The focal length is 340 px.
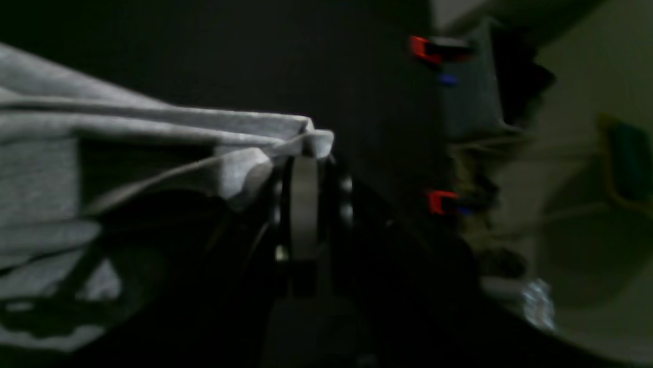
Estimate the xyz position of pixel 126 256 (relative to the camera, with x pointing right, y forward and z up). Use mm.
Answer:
(-123, 203, -44)

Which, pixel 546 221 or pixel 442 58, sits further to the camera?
pixel 546 221

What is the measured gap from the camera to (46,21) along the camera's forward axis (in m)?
0.222

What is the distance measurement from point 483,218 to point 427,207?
217.8 centimetres

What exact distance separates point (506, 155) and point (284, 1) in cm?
231.1

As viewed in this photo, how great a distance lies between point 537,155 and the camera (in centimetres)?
213.8

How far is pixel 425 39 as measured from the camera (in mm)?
515

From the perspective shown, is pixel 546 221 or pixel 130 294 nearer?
pixel 130 294

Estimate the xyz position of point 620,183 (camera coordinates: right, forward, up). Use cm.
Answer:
(116.7, 135.5, 0.3)

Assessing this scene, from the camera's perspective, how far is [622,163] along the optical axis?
4.424 feet

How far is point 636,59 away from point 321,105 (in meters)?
2.137

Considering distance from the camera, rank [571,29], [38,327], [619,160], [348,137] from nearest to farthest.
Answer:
[38,327], [348,137], [619,160], [571,29]

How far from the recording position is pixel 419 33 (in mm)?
517

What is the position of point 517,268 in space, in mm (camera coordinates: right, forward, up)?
(1248, 2224, -551)

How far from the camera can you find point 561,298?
2.072 metres

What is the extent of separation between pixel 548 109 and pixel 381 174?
211.9 centimetres

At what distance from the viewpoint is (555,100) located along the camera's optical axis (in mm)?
2022

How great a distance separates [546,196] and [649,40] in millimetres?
932

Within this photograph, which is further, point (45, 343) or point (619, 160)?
point (619, 160)

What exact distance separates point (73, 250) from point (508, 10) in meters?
2.422

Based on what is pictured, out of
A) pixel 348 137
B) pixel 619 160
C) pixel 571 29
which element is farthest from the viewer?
pixel 571 29

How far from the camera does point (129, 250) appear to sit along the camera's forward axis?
20.4 cm

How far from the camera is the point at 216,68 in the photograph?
300 mm
